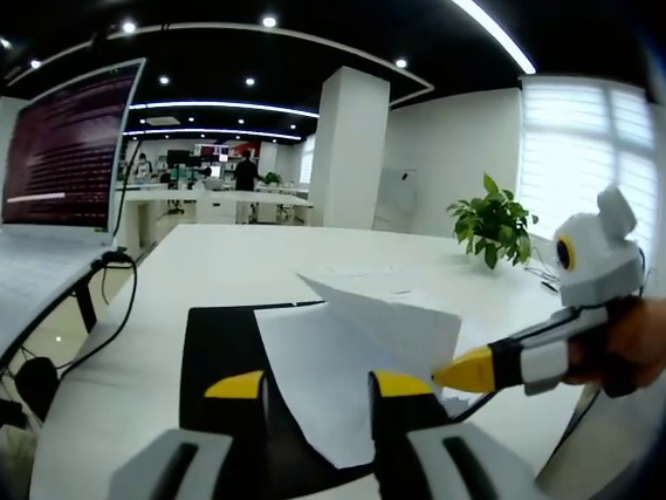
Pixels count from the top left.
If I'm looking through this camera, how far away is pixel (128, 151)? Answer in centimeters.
389.3 cm or so.
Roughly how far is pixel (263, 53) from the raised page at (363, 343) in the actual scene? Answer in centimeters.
Around 384.0 cm, point to point.
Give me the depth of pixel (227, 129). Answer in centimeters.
It's 563.0 cm away.
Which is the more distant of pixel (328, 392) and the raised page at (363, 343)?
The raised page at (363, 343), it's more distant.
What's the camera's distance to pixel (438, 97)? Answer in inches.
Depth: 115.8 in.
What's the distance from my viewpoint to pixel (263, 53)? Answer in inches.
It's roughly 101.5 in from the lens.
